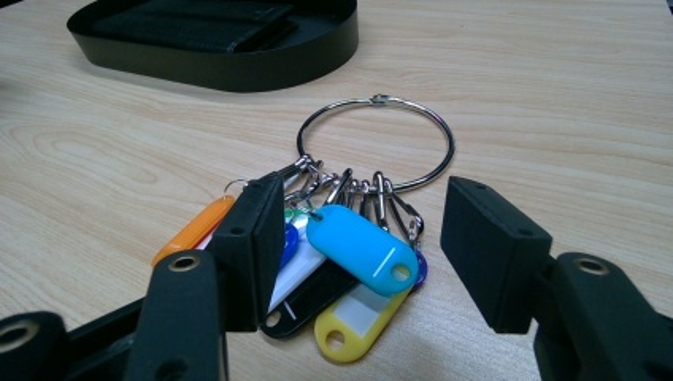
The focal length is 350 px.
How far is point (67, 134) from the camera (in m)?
0.242
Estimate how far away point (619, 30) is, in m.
0.271
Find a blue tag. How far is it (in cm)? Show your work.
Location: (354, 242)
Opposite edges: (313, 216), (414, 283)
Size in the image = sqrt((414 - 313)**2 + (283 - 216)**2) = 121 px
Real size ~ 4.7 cm
Depth = focal length * real size / size in the image = 350 * 4.7 / 121 = 13.6 cm
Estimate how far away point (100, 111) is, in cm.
26.0
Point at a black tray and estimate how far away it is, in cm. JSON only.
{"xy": [186, 53], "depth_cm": 25.1}
